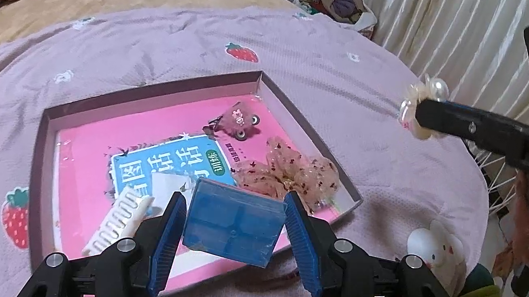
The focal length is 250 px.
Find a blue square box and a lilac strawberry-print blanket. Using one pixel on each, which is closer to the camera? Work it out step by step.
Blue square box: at (230, 222), depth ≈ 10.0 cm
Lilac strawberry-print blanket: at (63, 55), depth ≈ 35.3 cm
Depths: 10.0 < 35.3
Closer to the camera: blue square box
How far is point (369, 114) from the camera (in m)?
0.377
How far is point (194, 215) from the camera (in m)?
0.100
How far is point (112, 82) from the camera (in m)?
0.325
